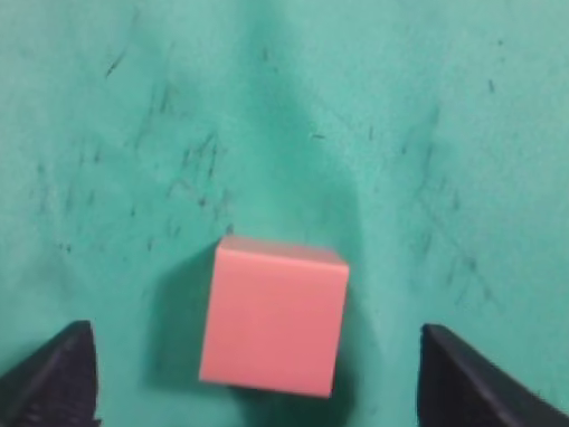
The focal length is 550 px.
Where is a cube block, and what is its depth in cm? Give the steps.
Location: (274, 318)
Endpoints: (208, 307), (341, 325)
Size in pixels = √((341 − 208)² + (325 − 307)²) = 134 px
Real size ≈ 3.0 cm
Distance from the camera = focal length × real size / size in pixels = 550 × 3.0 / 134 = 12.3 cm
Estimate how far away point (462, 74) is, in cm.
15.2
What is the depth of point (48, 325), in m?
0.151
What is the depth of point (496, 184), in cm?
15.3
